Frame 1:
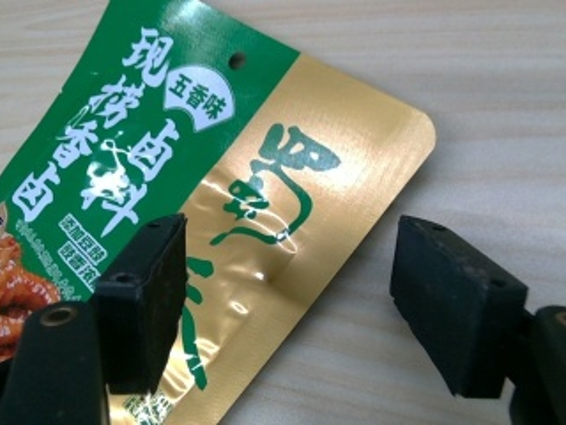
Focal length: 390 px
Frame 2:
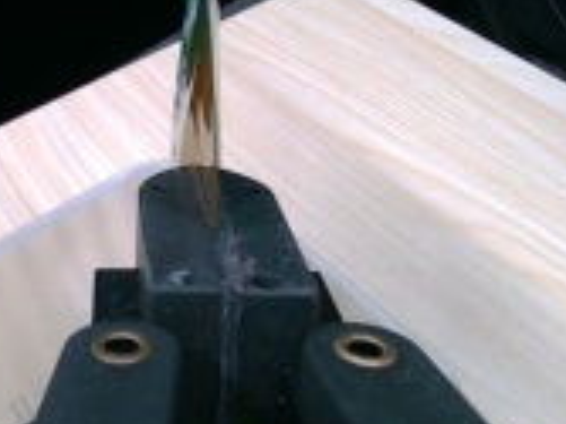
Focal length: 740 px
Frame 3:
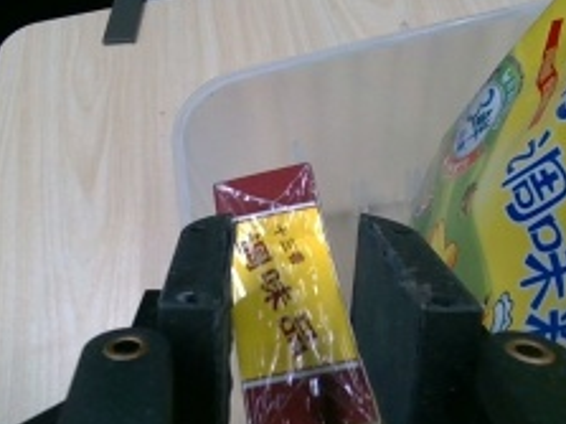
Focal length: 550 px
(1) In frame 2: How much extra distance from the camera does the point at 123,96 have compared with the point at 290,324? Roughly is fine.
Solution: 34 centimetres more distance.
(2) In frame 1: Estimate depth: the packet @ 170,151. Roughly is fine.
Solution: The depth is 15 centimetres.
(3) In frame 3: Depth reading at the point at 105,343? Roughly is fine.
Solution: The camera is 7 centimetres from the point at 105,343.
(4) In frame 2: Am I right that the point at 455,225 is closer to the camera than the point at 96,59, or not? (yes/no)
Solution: yes
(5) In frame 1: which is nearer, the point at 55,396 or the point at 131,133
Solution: The closer one is the point at 55,396.
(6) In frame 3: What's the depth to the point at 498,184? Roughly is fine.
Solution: The camera is 14 centimetres from the point at 498,184.
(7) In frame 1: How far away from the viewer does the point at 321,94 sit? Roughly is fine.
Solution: Somewhere near 14 centimetres.
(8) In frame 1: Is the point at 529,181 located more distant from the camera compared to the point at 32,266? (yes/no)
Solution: no
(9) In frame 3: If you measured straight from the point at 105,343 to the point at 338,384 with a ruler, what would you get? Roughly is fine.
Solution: They're about 3 centimetres apart.
